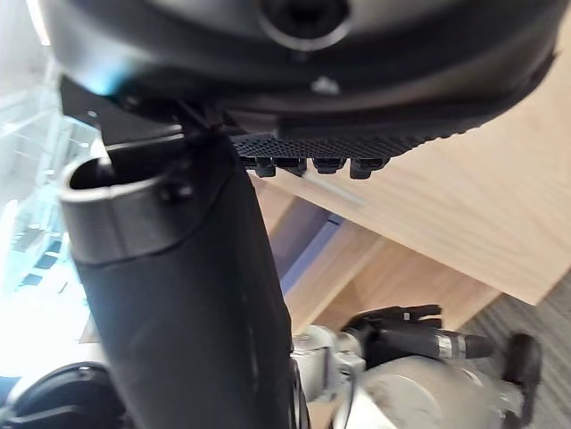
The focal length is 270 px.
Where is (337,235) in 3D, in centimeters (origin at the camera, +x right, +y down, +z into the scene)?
(11.9, 4.1, 67.2)

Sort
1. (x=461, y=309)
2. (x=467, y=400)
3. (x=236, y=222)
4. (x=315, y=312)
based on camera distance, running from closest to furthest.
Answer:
(x=236, y=222) → (x=467, y=400) → (x=315, y=312) → (x=461, y=309)

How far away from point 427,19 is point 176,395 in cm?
8.2

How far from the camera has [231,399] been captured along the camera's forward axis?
60mm

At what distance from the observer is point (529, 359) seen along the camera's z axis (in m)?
0.643

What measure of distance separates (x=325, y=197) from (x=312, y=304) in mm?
351

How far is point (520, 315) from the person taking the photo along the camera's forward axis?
27.14 inches

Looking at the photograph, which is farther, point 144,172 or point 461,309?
point 461,309

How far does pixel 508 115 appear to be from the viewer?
0.393 metres

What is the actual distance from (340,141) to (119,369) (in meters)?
0.070

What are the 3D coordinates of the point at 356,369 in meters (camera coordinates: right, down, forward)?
(0.066, 0.150, 0.269)

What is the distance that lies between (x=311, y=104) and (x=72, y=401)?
262 mm

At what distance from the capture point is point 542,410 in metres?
0.588

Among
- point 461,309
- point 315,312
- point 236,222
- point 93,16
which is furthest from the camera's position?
point 461,309

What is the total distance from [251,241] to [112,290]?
0.092 feet

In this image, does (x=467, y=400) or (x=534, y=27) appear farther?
(x=467, y=400)

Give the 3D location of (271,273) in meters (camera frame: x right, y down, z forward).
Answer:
(-0.005, 0.014, 0.069)

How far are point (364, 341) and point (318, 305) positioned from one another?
34.5 cm

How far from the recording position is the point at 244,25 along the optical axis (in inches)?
1.51

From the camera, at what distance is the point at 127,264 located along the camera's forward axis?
0.049 m

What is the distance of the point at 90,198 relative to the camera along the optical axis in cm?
4.5

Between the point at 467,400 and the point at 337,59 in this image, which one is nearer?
the point at 337,59

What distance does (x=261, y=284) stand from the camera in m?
0.063
